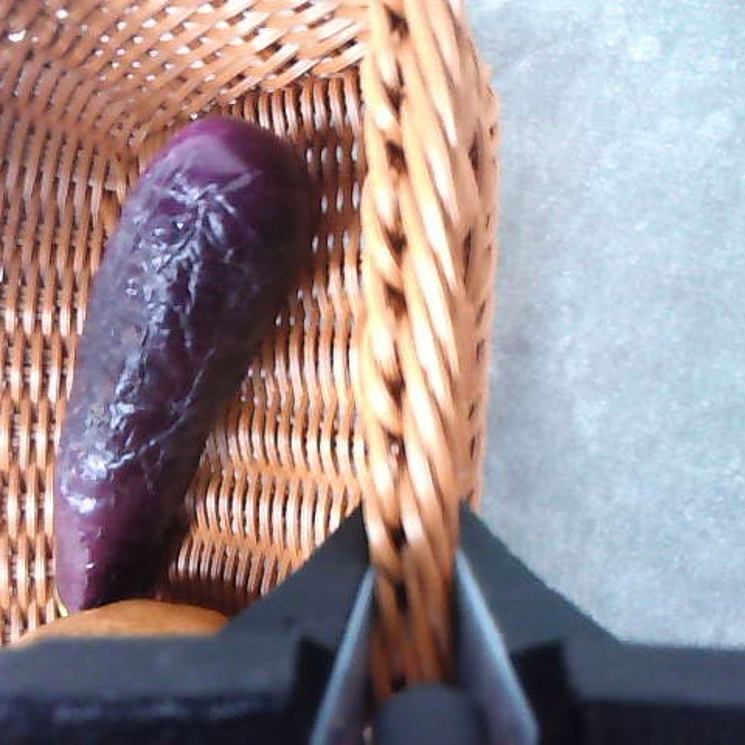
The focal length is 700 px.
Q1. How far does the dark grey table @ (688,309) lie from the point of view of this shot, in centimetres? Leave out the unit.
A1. 22.5

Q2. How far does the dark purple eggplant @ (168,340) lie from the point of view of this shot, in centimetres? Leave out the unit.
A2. 18.3

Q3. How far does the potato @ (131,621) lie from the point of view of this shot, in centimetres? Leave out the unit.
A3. 19.0

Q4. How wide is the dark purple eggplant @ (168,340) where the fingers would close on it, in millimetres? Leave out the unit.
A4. 44

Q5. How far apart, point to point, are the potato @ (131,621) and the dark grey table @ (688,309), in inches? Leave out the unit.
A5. 7.4

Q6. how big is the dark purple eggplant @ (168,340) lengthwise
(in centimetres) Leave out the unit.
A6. 14.8

